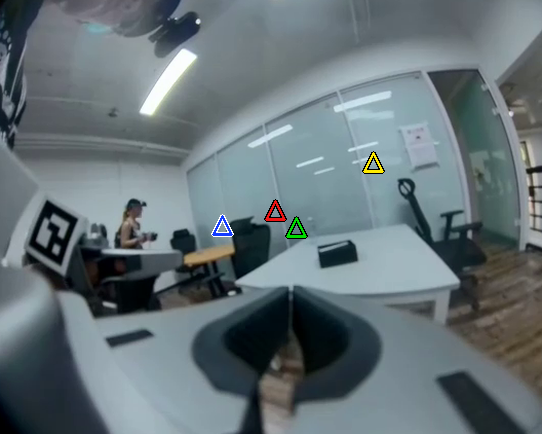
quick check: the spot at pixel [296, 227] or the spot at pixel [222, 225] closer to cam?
the spot at pixel [296, 227]
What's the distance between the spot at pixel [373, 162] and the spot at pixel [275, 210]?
1.35 m
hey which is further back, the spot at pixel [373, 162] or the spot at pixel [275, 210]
the spot at pixel [275, 210]
